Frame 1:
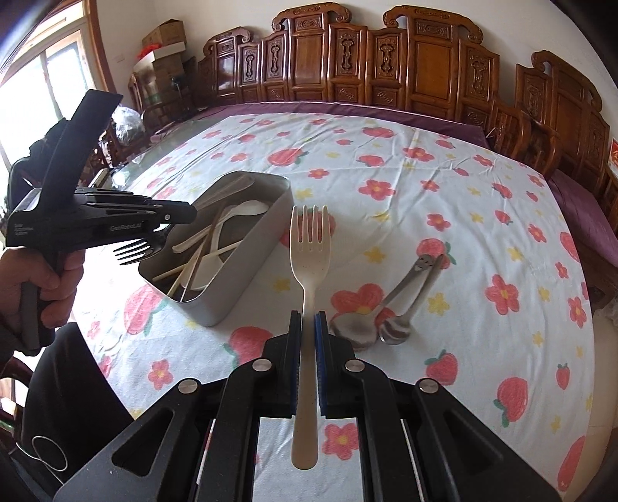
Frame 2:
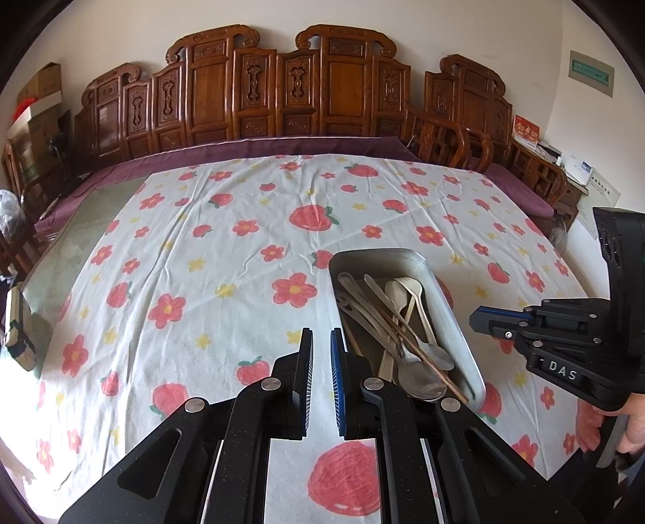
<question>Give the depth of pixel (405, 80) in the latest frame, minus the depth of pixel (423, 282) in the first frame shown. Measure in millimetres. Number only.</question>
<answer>728</answer>
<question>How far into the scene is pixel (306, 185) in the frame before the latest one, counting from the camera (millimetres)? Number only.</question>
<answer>378</answer>
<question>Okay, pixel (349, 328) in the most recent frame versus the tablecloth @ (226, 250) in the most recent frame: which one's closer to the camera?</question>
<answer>pixel (349, 328) in the most recent frame</answer>
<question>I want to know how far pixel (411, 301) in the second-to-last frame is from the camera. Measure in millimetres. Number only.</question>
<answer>230</answer>
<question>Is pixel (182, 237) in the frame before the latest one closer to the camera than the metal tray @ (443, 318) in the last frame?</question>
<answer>no</answer>
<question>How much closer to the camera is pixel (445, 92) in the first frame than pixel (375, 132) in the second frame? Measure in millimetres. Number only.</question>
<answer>338</answer>
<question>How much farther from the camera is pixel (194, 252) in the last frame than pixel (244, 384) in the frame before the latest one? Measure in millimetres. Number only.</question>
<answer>280</answer>
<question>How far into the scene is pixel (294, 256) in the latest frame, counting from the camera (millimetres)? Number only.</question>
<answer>352</answer>
